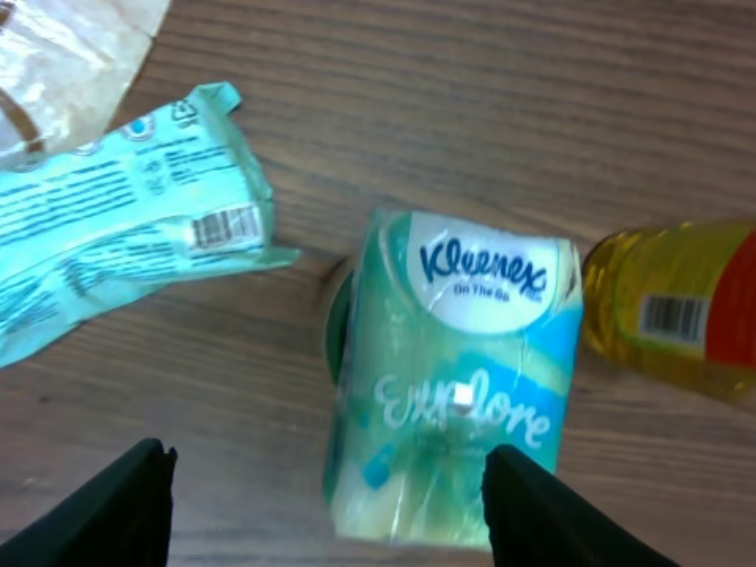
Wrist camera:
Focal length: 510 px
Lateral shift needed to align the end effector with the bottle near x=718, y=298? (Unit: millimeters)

About 116 millimeters right, I think.

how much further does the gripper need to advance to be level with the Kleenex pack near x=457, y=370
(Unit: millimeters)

Approx. 21 millimeters.

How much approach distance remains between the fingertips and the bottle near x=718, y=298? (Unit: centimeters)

About 6.9 centimeters along the axis.

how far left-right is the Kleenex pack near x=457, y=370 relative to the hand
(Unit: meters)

Roughly 0.025 meters right.

